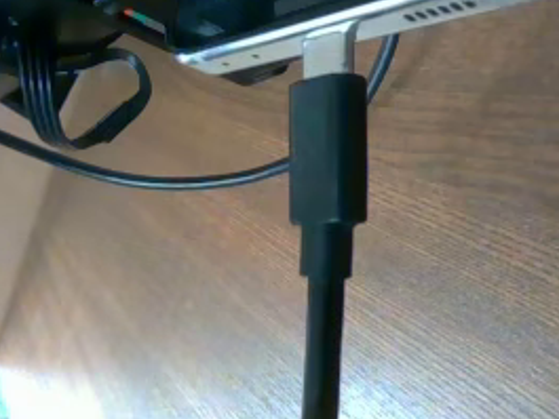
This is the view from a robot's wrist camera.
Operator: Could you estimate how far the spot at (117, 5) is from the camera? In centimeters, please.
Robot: 14 cm
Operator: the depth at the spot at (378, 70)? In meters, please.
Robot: 0.33 m
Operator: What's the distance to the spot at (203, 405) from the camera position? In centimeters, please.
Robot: 39 cm
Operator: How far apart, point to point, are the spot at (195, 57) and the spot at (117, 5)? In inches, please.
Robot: 2 in
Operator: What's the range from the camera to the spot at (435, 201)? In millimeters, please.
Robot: 278 mm
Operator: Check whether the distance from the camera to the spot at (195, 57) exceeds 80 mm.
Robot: yep
